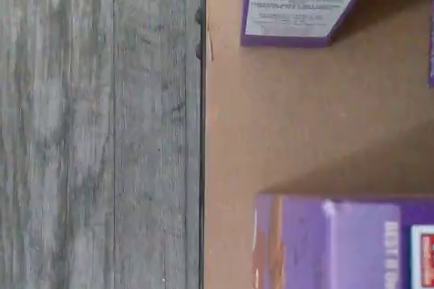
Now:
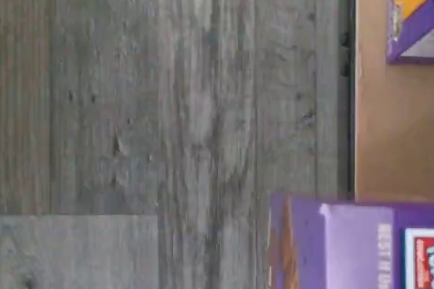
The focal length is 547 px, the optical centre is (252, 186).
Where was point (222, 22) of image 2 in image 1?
out of view
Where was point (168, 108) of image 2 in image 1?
[8, 97]
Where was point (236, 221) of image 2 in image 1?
[90, 232]
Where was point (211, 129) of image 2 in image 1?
[59, 122]
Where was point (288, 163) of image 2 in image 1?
[153, 164]
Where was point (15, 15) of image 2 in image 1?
out of view
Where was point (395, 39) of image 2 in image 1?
[240, 12]
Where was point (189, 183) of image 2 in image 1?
[33, 187]
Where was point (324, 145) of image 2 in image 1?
[195, 142]
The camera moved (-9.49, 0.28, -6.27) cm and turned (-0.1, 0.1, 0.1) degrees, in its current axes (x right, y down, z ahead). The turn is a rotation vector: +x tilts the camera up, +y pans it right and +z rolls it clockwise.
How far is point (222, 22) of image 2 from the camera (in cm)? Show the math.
Match in image 1: out of view, so can't triangulate
Estimated depth ≈ 42.4 cm
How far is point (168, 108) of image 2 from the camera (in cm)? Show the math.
Match in image 1: (8, 97)
Lens distortion: small
With the camera's turn undone = (8, 97) rotated by (0.1, -0.1, -0.1) degrees = (7, 96)
Disparity in x = 7 − 168 = -161 px
Pixels from centre = 7 − 252 = -245 px
Depth = (focal length × move right − pixels from centre × move ahead) / disparity = (547 × (-9.49) − (-245) × (-6.27)) / (-161) = (-5191.03 − 1536.15) / (-161) = -6727.18 / (-161) = 41.8 cm
